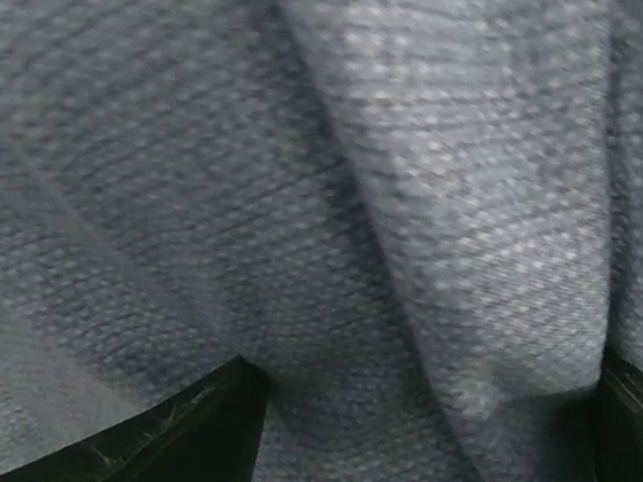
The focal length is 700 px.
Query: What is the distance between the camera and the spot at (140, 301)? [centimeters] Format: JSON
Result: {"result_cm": 14.0}
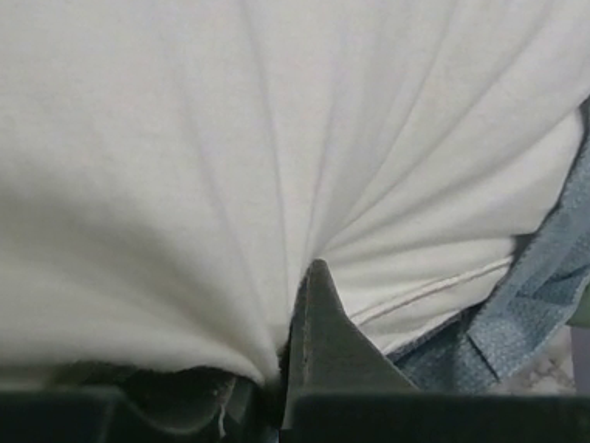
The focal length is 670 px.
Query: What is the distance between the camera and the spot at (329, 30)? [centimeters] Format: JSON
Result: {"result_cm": 10.2}
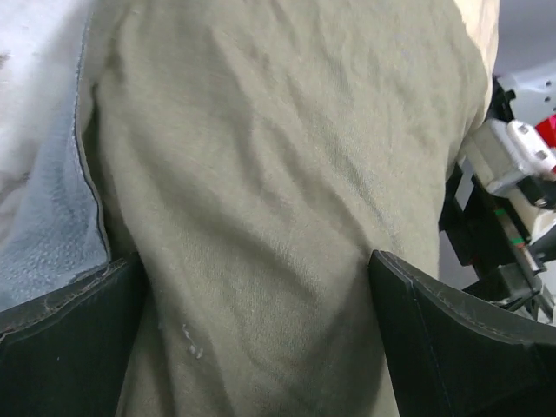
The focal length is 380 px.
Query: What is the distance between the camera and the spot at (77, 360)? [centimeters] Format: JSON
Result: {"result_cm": 9.5}
